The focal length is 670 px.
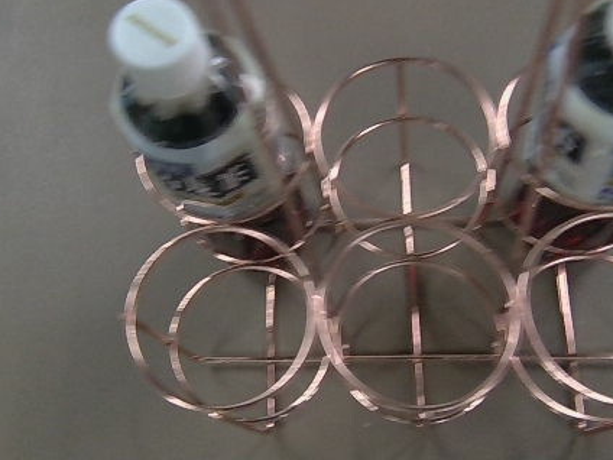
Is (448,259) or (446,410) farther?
(448,259)

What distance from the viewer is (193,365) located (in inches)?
16.38

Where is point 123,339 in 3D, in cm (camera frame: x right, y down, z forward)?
(-11.7, 7.0, 43.0)

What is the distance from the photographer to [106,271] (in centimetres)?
45.6

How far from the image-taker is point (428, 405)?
388 millimetres

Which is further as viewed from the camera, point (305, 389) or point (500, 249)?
point (500, 249)

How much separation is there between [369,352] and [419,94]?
0.666 ft

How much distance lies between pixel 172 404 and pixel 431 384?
0.157m

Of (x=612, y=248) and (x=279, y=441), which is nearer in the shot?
(x=279, y=441)

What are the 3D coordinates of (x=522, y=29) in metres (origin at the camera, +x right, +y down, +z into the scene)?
(0.166, -0.153, 0.523)

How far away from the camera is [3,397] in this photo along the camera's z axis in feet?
1.379

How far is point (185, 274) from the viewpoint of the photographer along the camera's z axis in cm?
44.9

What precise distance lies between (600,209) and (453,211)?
11.8 centimetres

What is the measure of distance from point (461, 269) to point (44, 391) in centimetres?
27.5

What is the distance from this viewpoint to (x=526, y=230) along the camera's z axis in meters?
0.394

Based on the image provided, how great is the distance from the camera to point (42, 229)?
47.8 centimetres

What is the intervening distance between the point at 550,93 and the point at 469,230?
13.8cm

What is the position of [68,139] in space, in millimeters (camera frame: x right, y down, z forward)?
(-178, -67, 516)

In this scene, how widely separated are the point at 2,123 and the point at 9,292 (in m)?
0.148

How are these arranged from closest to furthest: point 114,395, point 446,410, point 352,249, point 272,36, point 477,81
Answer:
point 446,410, point 114,395, point 352,249, point 477,81, point 272,36

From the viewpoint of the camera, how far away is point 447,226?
43.9 centimetres

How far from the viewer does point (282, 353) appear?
1.354 ft

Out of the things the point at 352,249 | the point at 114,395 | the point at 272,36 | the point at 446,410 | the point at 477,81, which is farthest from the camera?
the point at 272,36
